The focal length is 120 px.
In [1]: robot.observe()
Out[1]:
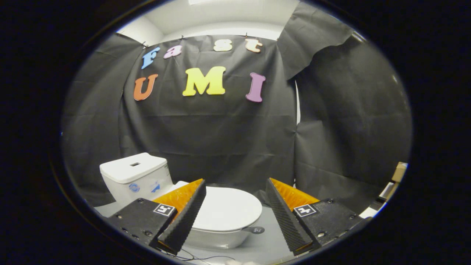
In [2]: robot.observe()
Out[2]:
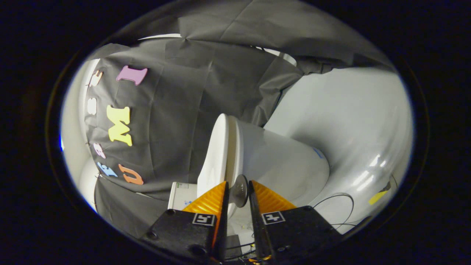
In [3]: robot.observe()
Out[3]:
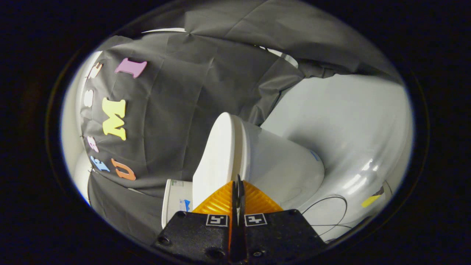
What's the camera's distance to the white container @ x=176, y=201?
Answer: 40.7 cm
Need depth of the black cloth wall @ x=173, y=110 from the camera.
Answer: 78.9 cm
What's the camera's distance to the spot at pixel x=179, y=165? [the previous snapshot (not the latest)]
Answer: 100.3 cm
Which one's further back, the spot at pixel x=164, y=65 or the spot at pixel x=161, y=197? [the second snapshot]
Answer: the spot at pixel x=161, y=197
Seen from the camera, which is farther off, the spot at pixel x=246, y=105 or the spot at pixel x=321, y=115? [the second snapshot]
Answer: the spot at pixel x=246, y=105
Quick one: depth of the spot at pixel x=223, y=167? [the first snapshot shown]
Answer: 106.3 cm
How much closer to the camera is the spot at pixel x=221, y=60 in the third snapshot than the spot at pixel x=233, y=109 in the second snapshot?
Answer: 27.5 cm
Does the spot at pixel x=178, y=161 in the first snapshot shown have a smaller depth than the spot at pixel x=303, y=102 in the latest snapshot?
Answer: no
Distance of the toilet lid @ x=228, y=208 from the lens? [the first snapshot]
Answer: 40.4 cm
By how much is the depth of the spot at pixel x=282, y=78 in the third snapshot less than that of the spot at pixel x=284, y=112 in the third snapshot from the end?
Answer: 22.1 cm
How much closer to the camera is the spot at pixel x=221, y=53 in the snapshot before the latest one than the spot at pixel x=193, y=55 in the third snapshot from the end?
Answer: 28.5 cm
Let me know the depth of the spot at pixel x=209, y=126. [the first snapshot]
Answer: 100.3 cm
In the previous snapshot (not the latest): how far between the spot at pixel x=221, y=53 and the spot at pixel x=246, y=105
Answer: 50.5 cm
